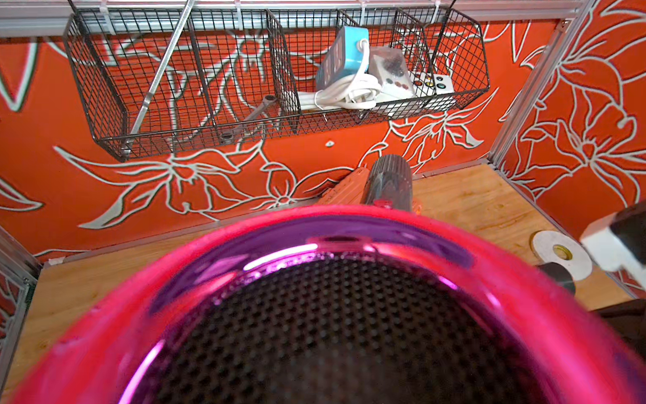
**What is the depth value of point [163, 229]? Round it. Tell me briefly.**
24 in or so.

**Need depth of point [218, 354] from the camera. Round it. Answer in a sentence.**
I'd say 3 in.

**In this picture, how far from the camera is point [96, 152]? Round it. Answer in a sentence.**
Point [96, 152] sits about 19 in away.

**depth from camera for point [75, 140]
Round it. Tell me briefly.**
Estimated at 18 in.

**Roughly how far is point [569, 42] from point [382, 104] in the actual scene? Round it. Tell me briefly.**
Straight line: 24 in.

